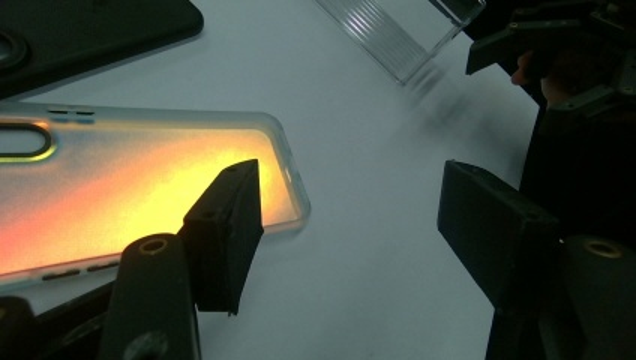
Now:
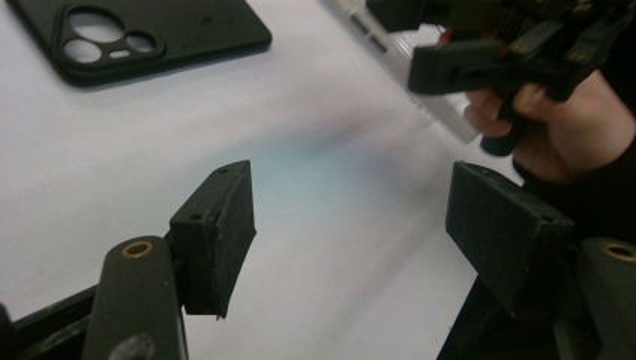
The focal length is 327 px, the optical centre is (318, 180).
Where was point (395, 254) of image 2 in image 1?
[405, 282]
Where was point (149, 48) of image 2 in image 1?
[3, 55]
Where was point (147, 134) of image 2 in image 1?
[16, 193]
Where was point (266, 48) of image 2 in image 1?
[197, 33]
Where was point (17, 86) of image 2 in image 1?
out of view
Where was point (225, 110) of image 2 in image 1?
[146, 131]
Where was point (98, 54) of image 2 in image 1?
out of view
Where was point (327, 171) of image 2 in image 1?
[303, 190]
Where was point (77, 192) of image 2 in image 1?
out of view
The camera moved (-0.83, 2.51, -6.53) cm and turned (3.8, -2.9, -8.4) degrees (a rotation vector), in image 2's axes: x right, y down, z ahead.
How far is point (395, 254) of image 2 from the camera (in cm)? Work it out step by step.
In image 1: (405, 282)
Lens distortion: small
Without the rotation = (405, 282) rotated by (-3.8, 2.9, 8.4) degrees = (407, 321)
Parallax in y = 321 − 254 = 67 px
Pixels from centre = 321 − 180 = 141 px
Depth = (focal length × move down − pixels from centre × move ahead) ÷ parallax = (327 × 2.51 − 141 × (-6.53)) ÷ 67 = (820.77 − (-920.73)) ÷ 67 = 1741.5 ÷ 67 = 26.0 cm
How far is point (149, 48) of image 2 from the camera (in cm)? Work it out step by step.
In image 1: (3, 55)
Lens distortion: small
Without the rotation = (3, 55) rotated by (-3.8, 2.9, 8.4) degrees = (59, 44)
Parallax in x = 59 − 149 = -90 px
Pixels from centre = 59 − 318 = -259 px
Depth = (focal length × move right − pixels from centre × move ahead) ÷ parallax = (327 × (-0.83) − (-259) × (-6.53)) ÷ (-90) = (-271.41 − 1691.27) ÷ (-90) = -1962.68 ÷ (-90) = 21.8 cm
